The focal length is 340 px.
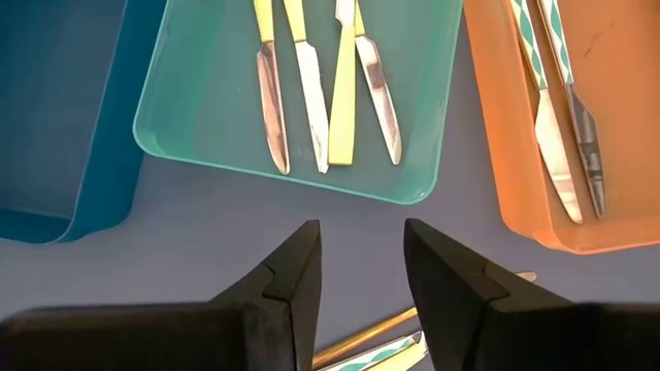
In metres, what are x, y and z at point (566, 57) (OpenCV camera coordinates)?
(0.193, -0.106, 0.269)

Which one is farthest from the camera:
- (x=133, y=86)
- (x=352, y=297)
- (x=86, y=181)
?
(x=352, y=297)

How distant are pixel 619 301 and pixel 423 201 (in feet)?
0.58

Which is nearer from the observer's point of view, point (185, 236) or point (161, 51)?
point (161, 51)

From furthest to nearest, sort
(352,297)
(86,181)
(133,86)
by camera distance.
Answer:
(352,297) > (133,86) > (86,181)

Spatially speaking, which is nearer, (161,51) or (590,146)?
(161,51)

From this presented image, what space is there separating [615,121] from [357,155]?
21.7 cm

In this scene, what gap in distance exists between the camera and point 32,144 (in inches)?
10.46

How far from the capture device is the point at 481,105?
10.82 inches

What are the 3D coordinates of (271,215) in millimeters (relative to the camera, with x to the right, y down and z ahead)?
(-46, 23, 265)

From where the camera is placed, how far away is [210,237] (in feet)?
0.86

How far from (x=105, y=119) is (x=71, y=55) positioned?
4.83 inches

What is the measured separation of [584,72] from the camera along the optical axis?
0.28 meters

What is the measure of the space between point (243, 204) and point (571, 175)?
267 millimetres

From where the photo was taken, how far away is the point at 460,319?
0.07m

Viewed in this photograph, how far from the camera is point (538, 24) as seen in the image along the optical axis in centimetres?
27.4

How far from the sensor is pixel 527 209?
22.6cm

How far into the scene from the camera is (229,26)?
0.906 ft

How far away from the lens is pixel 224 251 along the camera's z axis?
0.859 ft

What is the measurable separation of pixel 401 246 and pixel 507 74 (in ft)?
0.48

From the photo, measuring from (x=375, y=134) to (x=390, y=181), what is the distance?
0.04 meters

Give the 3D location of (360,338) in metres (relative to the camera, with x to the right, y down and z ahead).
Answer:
(0.023, 0.117, 0.258)
